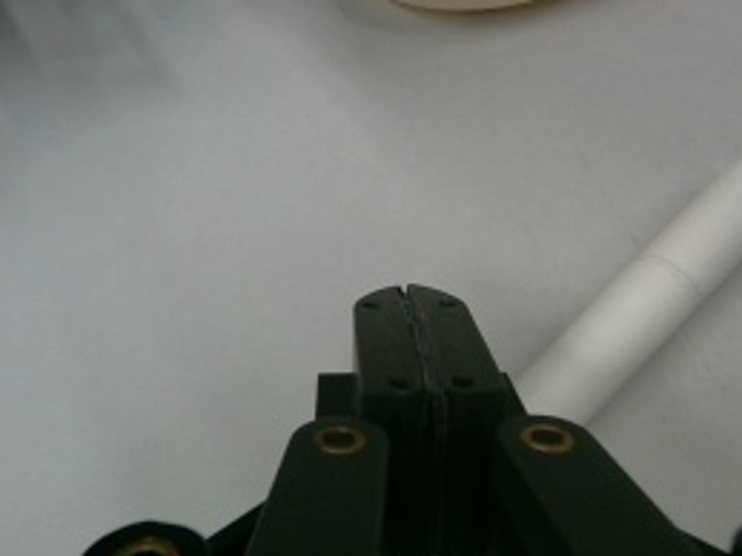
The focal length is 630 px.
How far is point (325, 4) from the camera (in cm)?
17.6
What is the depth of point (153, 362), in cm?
13.8
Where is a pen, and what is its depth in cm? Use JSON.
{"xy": [663, 290], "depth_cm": 10.9}
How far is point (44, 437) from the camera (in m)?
0.137
